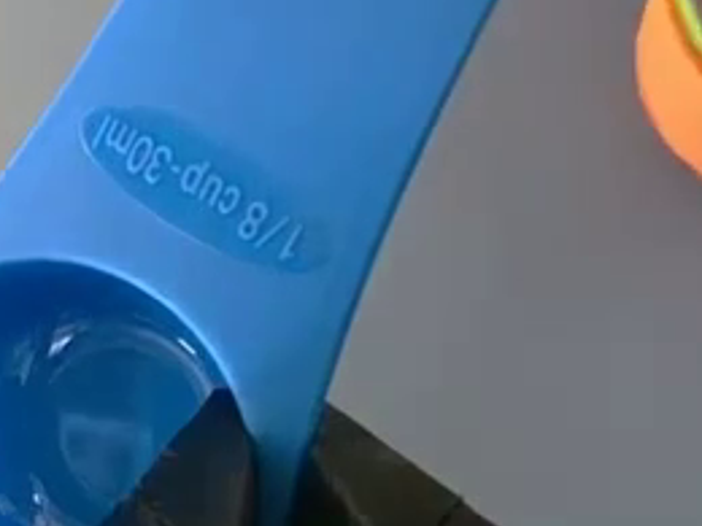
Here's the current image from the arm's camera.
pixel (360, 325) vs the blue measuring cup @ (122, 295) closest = blue measuring cup @ (122, 295)
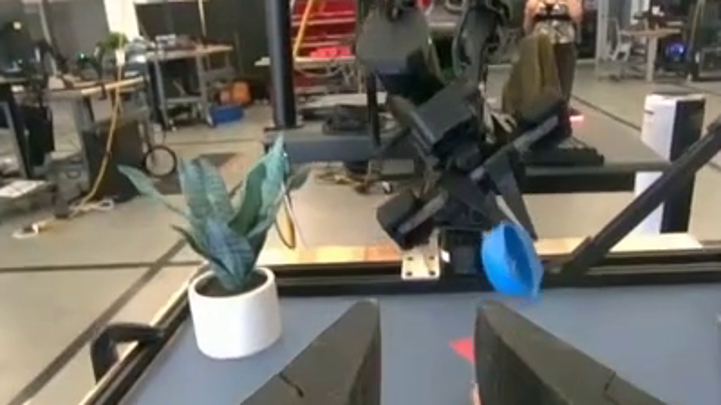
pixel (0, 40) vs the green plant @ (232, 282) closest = green plant @ (232, 282)
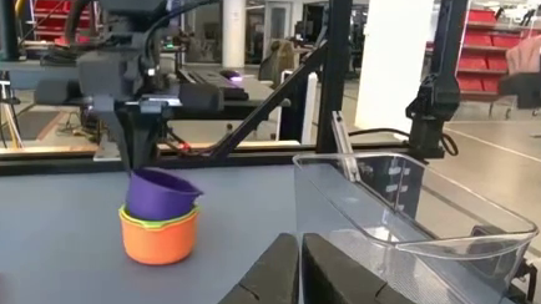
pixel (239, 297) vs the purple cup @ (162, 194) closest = pixel (239, 297)
